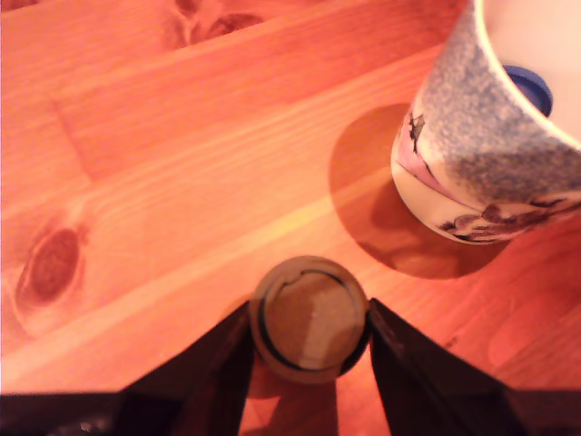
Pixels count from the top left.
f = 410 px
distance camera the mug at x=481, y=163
12.7 centimetres
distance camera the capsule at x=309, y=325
11.5 centimetres
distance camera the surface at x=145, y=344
14.5 centimetres
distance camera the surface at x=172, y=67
18.6 centimetres
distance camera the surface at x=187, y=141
17.4 centimetres
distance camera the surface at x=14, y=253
14.9 centimetres
